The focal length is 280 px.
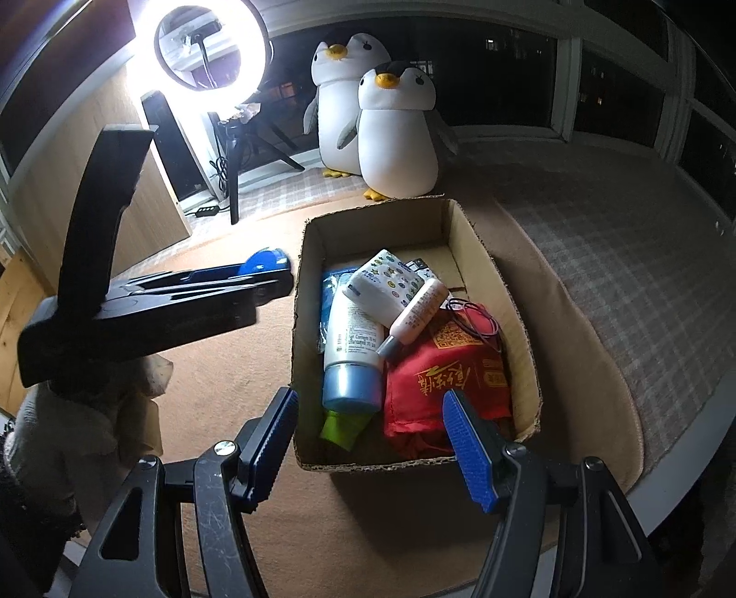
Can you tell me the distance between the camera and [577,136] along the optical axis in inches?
21.48

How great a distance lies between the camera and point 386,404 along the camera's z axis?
0.196 meters

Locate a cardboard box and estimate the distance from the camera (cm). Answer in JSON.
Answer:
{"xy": [520, 341], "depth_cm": 19.6}

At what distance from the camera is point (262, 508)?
7.86 inches

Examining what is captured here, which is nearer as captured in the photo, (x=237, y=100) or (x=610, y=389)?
(x=610, y=389)

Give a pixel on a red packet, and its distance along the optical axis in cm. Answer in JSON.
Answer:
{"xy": [449, 377], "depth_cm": 18.9}

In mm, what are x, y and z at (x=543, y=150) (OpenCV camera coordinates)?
(420, -409, 502)

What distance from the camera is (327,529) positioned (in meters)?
0.186

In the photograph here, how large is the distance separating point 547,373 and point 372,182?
340mm

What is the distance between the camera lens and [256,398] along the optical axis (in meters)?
0.263

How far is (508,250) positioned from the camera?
1.055 feet

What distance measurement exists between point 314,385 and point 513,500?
0.192 meters

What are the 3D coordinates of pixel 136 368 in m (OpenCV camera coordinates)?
(-0.116, 0.024, 0.104)

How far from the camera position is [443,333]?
0.689 feet

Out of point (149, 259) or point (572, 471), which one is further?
point (149, 259)

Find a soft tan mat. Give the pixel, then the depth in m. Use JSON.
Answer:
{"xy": [216, 382], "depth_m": 0.278}

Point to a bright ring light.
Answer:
(209, 46)

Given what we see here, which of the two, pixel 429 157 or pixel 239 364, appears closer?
pixel 239 364

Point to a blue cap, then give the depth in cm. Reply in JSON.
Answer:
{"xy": [352, 387], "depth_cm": 19.4}

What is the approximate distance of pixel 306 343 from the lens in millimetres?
236

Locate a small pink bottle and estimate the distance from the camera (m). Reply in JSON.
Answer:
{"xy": [416, 318], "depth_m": 0.207}

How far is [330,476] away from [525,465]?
19.0 cm

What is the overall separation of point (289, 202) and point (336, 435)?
41.5 cm
